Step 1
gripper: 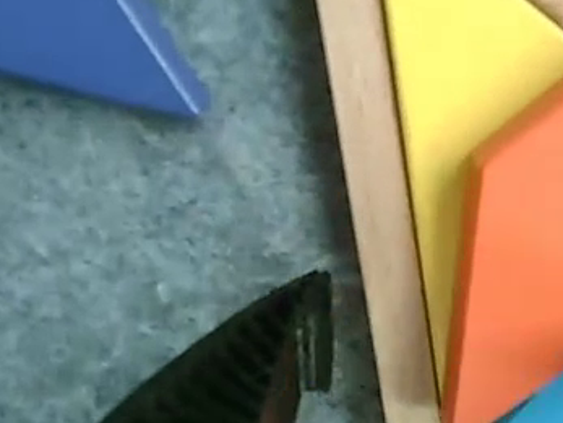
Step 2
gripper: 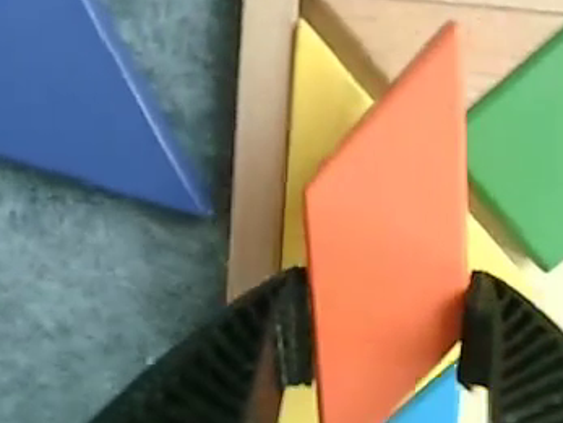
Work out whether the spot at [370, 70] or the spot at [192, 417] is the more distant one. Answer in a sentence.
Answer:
The spot at [370, 70] is the more distant one.
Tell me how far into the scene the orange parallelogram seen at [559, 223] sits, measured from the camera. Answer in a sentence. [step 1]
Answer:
That's 10.3 cm.
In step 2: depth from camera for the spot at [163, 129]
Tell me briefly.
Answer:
Roughly 13.4 cm from the viewpoint.
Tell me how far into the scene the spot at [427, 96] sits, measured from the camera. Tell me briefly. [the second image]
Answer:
Looks like 10.3 cm.
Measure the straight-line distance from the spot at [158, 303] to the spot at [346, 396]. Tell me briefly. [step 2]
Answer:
4.8 cm
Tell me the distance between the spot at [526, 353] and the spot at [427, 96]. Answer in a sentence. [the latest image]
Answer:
I'd say 3.8 cm.
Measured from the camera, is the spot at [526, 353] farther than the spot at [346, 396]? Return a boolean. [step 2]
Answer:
false
